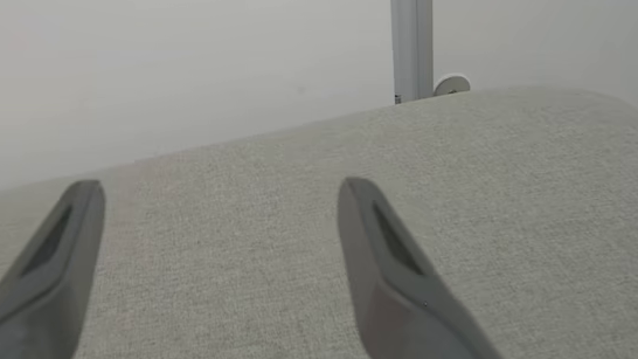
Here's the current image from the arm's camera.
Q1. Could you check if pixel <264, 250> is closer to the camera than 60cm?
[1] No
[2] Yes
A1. [2] Yes

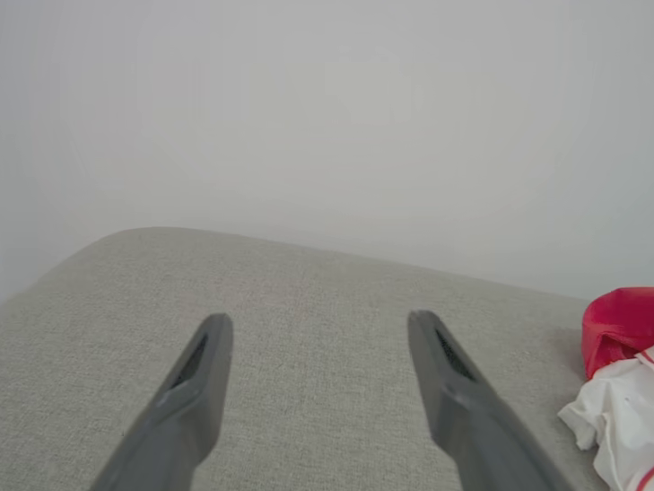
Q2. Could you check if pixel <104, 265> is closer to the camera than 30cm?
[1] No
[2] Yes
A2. [1] No

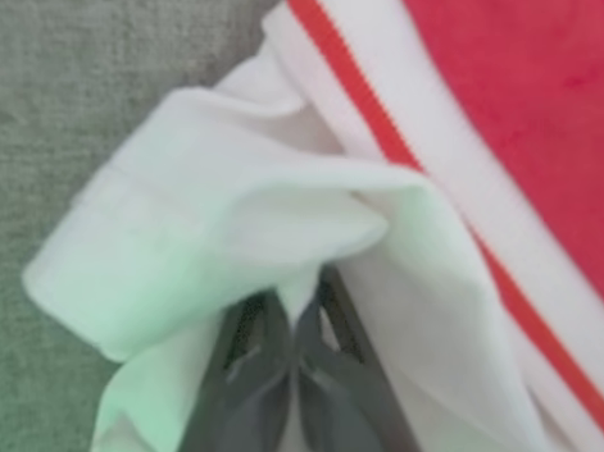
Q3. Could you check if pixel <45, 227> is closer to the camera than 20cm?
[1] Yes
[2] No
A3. [1] Yes

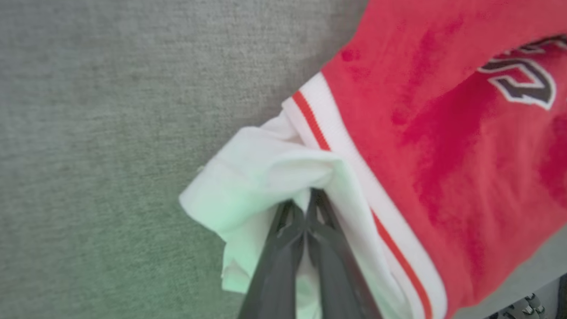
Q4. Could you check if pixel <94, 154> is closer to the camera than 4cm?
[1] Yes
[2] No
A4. [2] No

